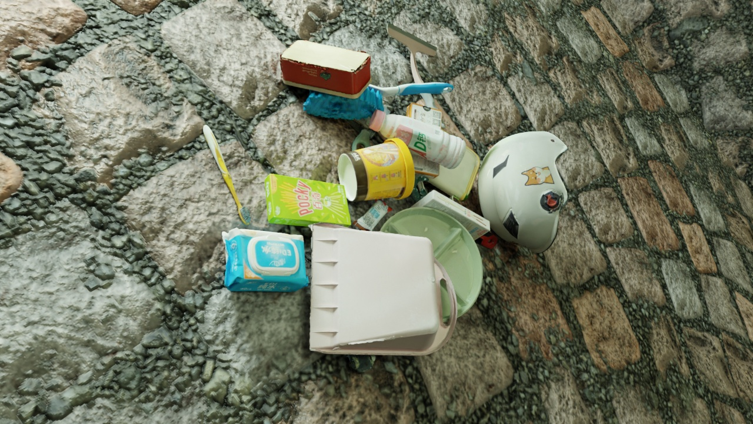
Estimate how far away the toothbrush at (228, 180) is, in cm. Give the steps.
Opposite edges: (205, 125), (248, 224)
Actual size across the view ≈ 18.2 cm
Apparent size = √((248 − 205)² + (224 − 125)²) = 108 px
Focal length ≈ 540 px
Distance from the camera = focal length × actual size ÷ apparent size = 540 × 18.2 ÷ 108 = 91.0 cm
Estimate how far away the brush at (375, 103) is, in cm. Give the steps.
Opposite edges: (302, 108), (452, 90)
Actual size across the view ≈ 31.0 cm
Apparent size = √((452 − 302)² + (108 − 90)²) = 151 px
Distance from the camera = focal length × actual size ÷ apparent size = 540 × 31.0 ÷ 151 = 110.9 cm
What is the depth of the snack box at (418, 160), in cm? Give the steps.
Opposite edges: (414, 103), (425, 179)
Actual size across the view ≈ 16.3 cm
Apparent size = √((425 − 414)² + (179 − 103)²) = 77 px
Distance from the camera = focal length × actual size ÷ apparent size = 540 × 16.3 ÷ 77 = 114.3 cm
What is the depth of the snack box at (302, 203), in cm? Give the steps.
Opposite edges: (265, 199), (348, 206)
Actual size across the view ≈ 15.0 cm
Apparent size = √((348 − 265)² + (206 − 199)²) = 83 px
Distance from the camera = focal length × actual size ÷ apparent size = 540 × 15.0 ÷ 83 = 97.6 cm
